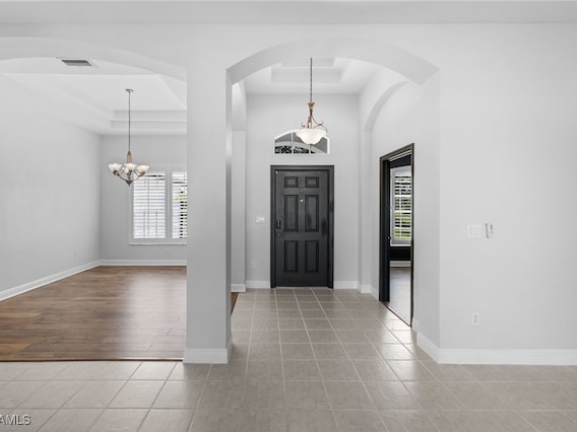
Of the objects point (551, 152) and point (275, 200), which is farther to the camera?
point (275, 200)

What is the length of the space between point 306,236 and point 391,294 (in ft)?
5.62

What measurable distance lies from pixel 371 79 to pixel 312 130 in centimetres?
140

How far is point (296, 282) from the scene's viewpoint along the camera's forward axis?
6536 millimetres

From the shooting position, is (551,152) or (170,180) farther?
(170,180)

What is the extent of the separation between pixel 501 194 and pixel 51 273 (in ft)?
24.4

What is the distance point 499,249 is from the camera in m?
3.38

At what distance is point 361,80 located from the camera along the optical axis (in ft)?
18.7

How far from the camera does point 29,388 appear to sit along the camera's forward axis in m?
2.83

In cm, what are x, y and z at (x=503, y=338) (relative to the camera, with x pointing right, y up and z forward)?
(194, -110, 338)

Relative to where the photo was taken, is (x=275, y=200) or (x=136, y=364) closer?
(x=136, y=364)

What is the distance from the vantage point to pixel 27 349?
3616 millimetres

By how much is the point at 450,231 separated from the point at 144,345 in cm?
318

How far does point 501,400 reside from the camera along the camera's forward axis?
107 inches

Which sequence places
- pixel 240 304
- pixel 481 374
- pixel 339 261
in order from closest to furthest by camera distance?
pixel 481 374, pixel 240 304, pixel 339 261

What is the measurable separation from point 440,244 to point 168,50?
3019 millimetres

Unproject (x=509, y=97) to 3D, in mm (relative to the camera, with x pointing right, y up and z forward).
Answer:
(1993, 1067, 3382)

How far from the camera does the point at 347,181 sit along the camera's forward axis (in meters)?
6.49

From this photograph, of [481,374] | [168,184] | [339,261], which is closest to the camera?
[481,374]

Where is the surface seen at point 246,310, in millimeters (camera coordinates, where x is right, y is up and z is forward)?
(-569, -1283, 5030)

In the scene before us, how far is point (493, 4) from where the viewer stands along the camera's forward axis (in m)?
3.06

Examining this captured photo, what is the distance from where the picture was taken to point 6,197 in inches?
222

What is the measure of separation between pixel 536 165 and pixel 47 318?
18.6 feet
